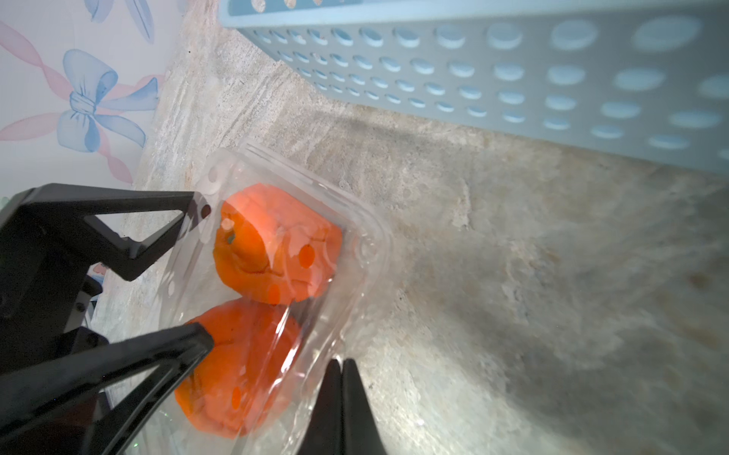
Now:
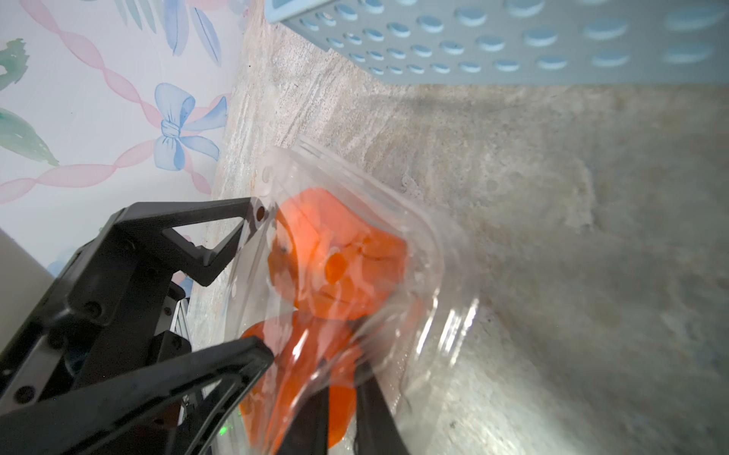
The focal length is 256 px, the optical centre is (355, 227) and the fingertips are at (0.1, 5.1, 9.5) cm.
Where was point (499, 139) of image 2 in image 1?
[413, 157]
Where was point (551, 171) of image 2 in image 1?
[445, 185]
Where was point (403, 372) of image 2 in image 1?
[335, 348]
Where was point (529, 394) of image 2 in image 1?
[425, 352]
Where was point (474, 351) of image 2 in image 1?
[388, 324]
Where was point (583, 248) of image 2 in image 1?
[461, 241]
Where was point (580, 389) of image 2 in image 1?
[456, 343]
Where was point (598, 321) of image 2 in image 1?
[468, 293]
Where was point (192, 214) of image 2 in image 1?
[123, 202]
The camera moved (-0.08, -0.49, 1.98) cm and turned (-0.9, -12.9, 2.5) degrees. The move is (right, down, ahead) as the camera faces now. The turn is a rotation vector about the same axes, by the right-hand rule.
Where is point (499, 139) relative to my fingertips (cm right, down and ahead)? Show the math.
Same point in image 1: (413, 157)
Lens distortion: small
With the camera's turn undone = (413, 157) rotated by (0.9, 12.9, -2.5) degrees = (475, 143)
Disparity in x = 475 − 499 = -24 px
Pixels from centre = 475 − 355 = 120 px
Depth = (focal length × move right − pixels from centre × move ahead) / disparity = (256 × (-0.08) − 120 × 1.98) / (-24) = (-20.48 − 237.6) / (-24) = -258.08 / (-24) = 10.8 cm
Right of the camera ≈ 6.1 cm
Down from the camera ≈ -3.5 cm
Offset = (right, down, depth) − fingertips = (6.1, -3.5, 10.8) − (0.1, 5.1, 9.5) = (6.0, -8.6, 1.3) cm
Between the fingers? no
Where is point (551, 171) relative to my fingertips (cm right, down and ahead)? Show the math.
Same point in image 1: (445, 185)
Lens distortion: small
With the camera's turn undone = (445, 185) rotated by (0.9, 12.9, -2.5) degrees = (515, 170)
Disparity in x = 515 − 551 = -36 px
Pixels from centre = 515 − 355 = 160 px
Depth = (focal length × move right − pixels from centre × move ahead) / disparity = (256 × (-0.08) − 160 × 1.98) / (-36) = (-20.48 − 316.8) / (-36) = -337.28 / (-36) = 9.4 cm
Right of the camera ≈ 7.3 cm
Down from the camera ≈ -1.9 cm
Offset = (right, down, depth) − fingertips = (7.3, -1.9, 9.4) − (0.1, 5.1, 9.5) = (7.2, -7.0, -0.1) cm
Between the fingers? no
